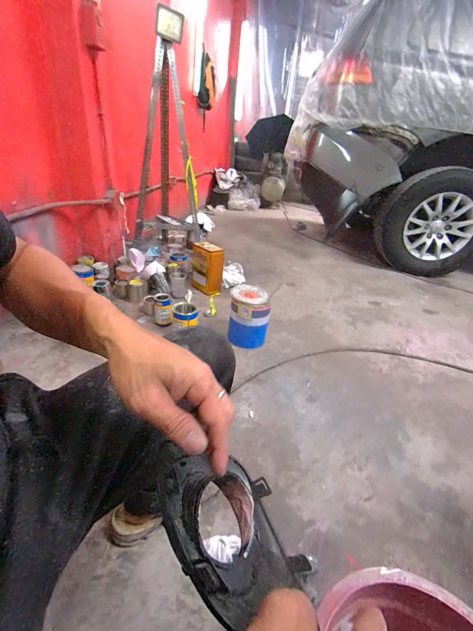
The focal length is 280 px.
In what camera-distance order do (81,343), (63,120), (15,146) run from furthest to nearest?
1. (63,120)
2. (15,146)
3. (81,343)

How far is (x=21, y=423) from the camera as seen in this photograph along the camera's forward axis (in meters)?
0.347

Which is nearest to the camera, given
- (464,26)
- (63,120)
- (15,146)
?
(15,146)

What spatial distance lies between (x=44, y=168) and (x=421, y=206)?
211.4cm

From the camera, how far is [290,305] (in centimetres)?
154.6

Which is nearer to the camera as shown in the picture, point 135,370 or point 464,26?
point 135,370

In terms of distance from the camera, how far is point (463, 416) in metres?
0.885

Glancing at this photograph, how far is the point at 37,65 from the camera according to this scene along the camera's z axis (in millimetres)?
1109

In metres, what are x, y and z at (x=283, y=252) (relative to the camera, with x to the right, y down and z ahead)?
(0.360, -0.483, 2.201)

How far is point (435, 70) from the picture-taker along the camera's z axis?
149.5 cm

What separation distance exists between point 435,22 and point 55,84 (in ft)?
6.199

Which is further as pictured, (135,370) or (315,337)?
(315,337)

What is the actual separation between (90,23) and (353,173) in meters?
1.520

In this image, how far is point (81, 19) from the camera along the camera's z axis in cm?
110.4

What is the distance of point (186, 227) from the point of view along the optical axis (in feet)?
6.294

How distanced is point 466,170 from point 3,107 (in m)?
2.343

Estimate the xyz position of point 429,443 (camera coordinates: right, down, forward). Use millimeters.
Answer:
(544, 362, 804)

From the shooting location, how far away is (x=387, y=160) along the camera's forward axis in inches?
66.93

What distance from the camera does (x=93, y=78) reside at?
1.230 meters

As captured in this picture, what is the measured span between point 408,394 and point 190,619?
0.852m

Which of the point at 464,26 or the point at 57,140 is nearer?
the point at 57,140

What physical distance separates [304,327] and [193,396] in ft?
3.666

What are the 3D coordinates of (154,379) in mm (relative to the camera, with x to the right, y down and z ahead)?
(-65, 51, 228)
